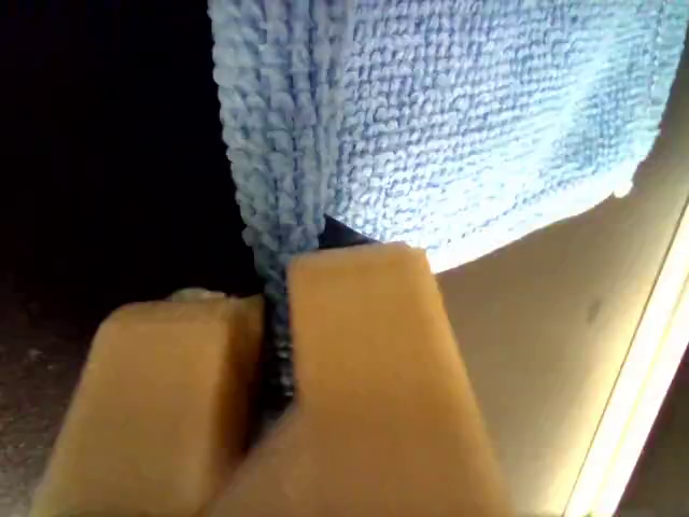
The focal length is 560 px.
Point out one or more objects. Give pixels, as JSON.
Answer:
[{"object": "cloth", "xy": [484, 108]}]

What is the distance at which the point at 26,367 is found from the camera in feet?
0.394
